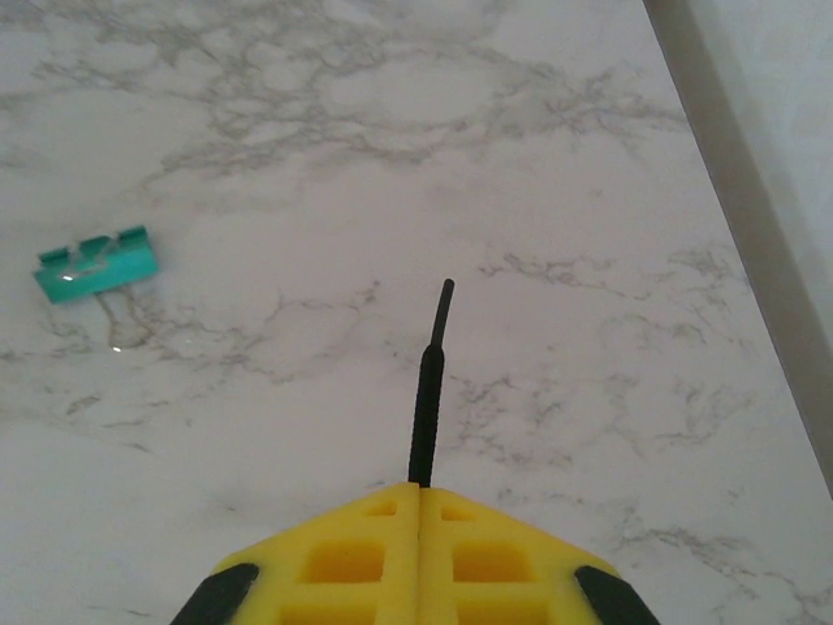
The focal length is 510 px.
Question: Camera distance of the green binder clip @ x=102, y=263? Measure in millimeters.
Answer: Around 246 mm

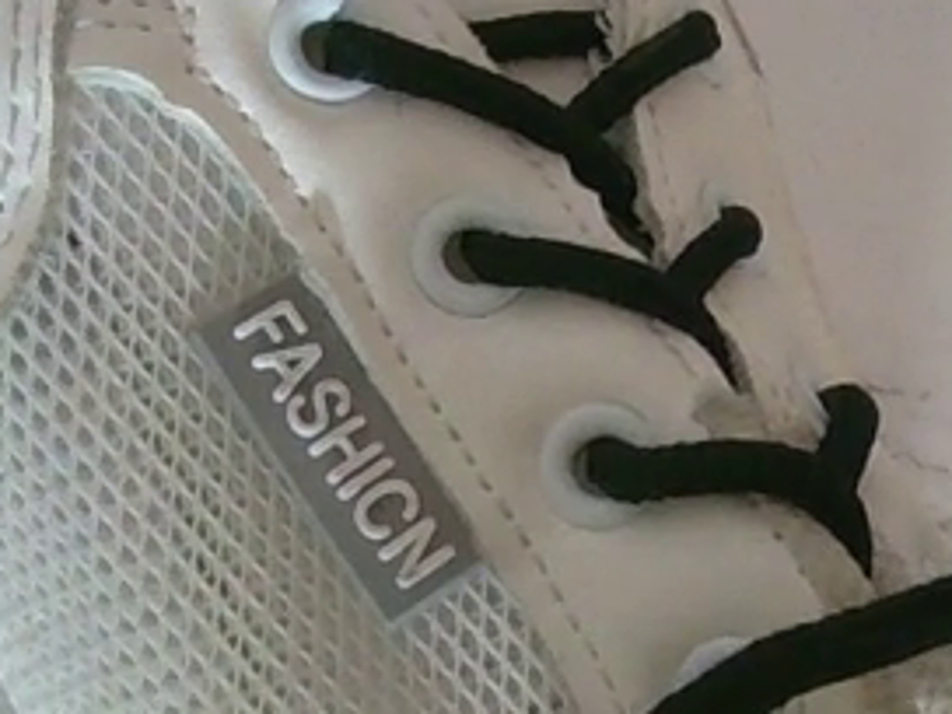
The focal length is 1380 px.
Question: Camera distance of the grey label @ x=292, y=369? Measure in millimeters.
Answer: Around 101 mm

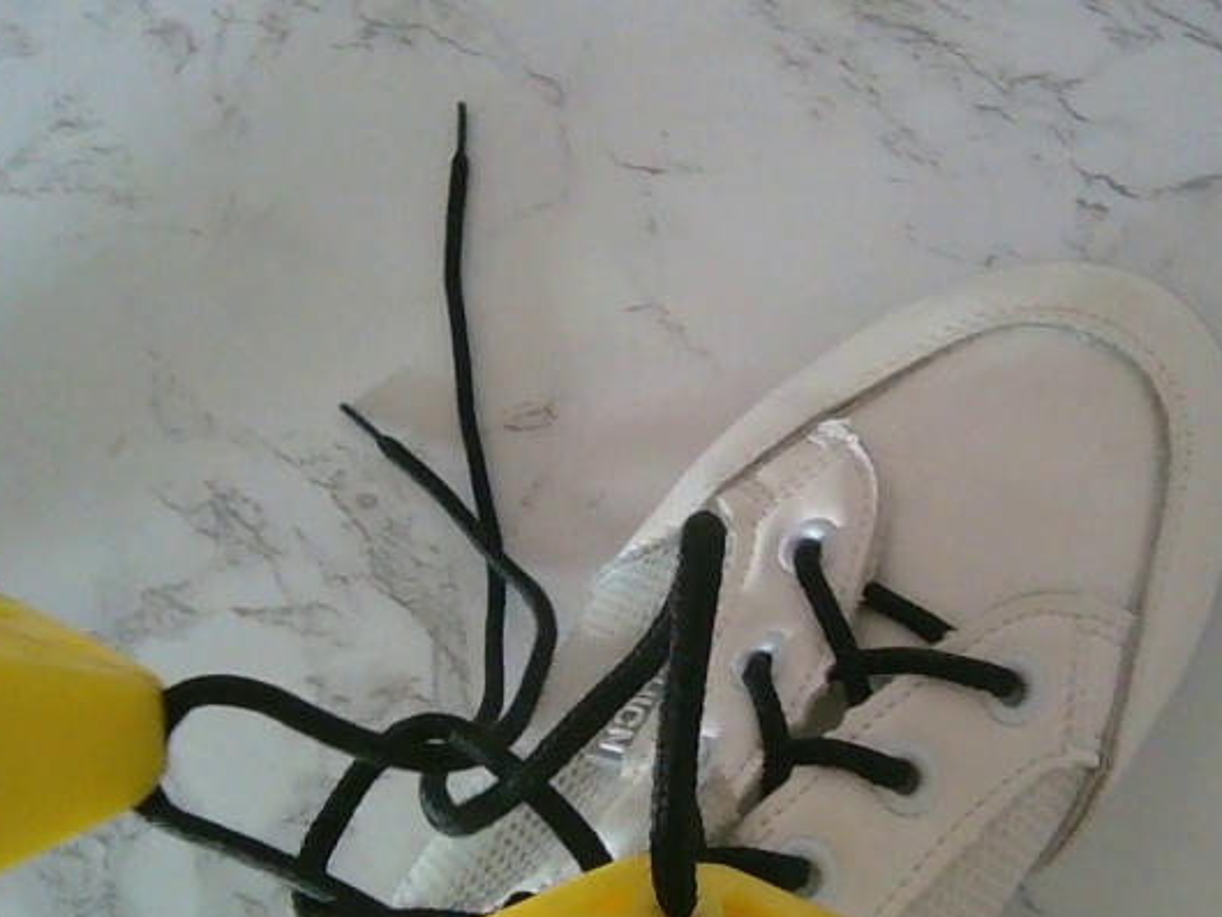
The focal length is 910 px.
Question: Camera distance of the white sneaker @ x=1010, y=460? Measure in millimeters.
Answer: Around 135 mm

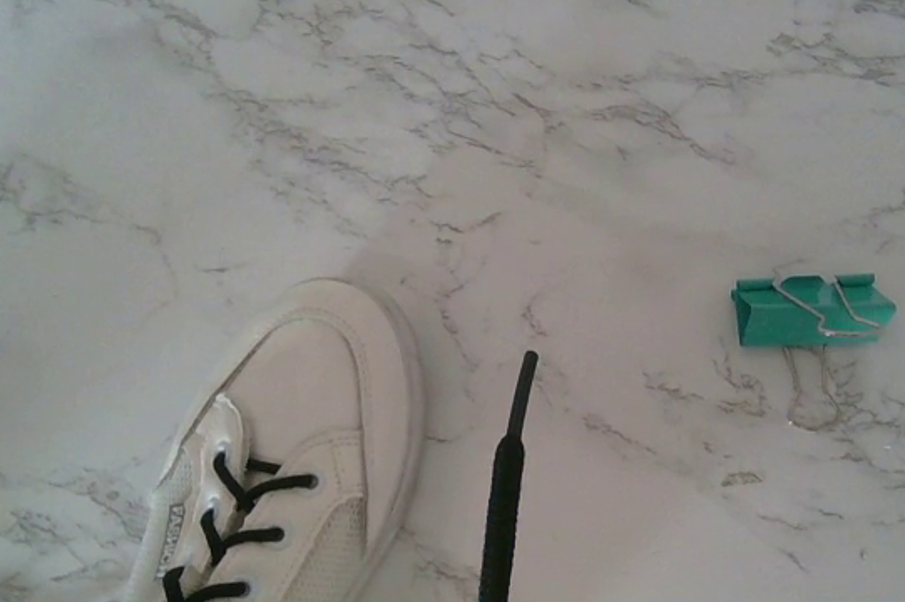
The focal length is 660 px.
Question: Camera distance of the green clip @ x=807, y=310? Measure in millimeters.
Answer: Around 241 mm

